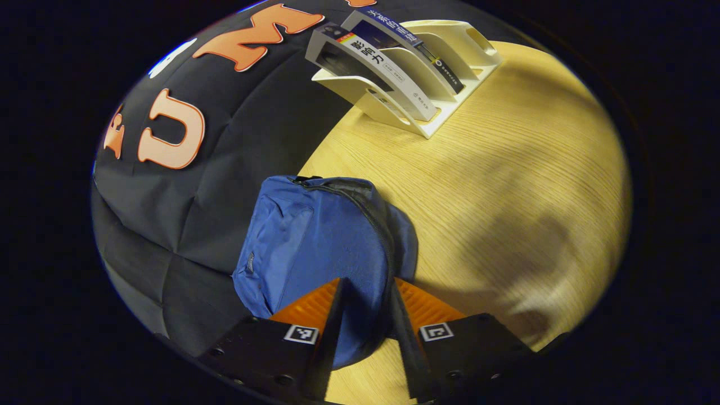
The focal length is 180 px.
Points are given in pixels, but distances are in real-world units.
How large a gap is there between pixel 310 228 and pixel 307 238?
1.6 centimetres

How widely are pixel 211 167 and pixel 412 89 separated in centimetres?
65.2

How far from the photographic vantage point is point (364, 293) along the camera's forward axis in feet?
0.430

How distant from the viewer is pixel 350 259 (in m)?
0.160

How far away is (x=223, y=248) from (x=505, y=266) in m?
0.828

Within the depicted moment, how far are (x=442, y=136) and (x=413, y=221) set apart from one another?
13.4 centimetres

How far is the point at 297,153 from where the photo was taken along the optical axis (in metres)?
0.595

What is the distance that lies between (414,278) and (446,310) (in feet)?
0.256

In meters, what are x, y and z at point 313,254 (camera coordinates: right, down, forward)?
(-0.055, 0.065, 0.207)

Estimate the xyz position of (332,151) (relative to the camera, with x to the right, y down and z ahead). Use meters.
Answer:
(-0.075, -0.183, 0.489)

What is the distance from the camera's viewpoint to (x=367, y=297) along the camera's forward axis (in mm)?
128

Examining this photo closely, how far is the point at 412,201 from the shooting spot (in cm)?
20.0

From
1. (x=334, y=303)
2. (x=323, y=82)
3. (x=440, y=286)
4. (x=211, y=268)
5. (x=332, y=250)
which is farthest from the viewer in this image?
(x=211, y=268)

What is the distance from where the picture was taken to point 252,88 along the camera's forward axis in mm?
363

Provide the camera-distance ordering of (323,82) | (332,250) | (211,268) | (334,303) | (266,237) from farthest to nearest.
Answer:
(211,268) > (266,237) > (323,82) > (332,250) > (334,303)

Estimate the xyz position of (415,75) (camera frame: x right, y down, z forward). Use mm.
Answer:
(86, -224, 188)

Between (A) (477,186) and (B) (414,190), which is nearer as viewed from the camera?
(A) (477,186)

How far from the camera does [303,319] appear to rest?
0.255ft

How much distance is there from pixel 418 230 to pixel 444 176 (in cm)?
7.3

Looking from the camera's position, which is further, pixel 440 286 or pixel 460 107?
pixel 460 107

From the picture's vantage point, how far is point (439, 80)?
0.551 feet

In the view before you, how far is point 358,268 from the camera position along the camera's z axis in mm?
148

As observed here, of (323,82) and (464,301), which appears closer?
(464,301)
